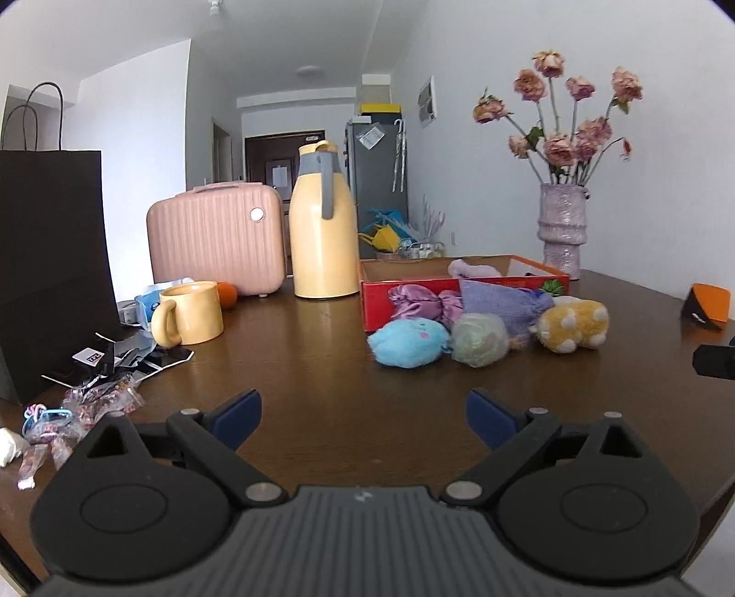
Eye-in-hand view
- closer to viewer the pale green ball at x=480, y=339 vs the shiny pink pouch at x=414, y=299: the pale green ball
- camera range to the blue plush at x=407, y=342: 13.8 inches
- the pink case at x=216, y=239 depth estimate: 24.9 inches
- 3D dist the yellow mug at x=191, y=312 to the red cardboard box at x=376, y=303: 10.2 inches
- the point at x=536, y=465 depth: 2.7 inches
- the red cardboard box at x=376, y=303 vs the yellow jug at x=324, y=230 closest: the red cardboard box
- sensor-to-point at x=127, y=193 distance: 91.7 inches
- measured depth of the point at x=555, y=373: 12.5 inches
